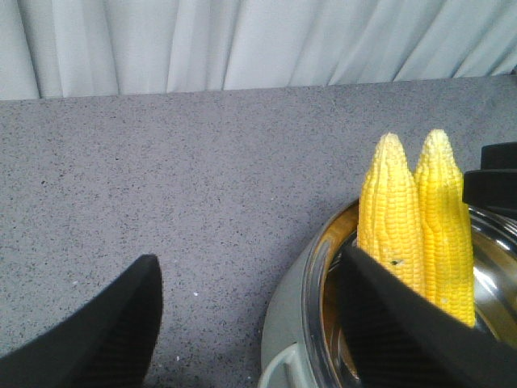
Quick sanity check: is the corn located at (x=439, y=178) closer than 5 in to the end effector tips? Format: JSON
Answer: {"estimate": false}
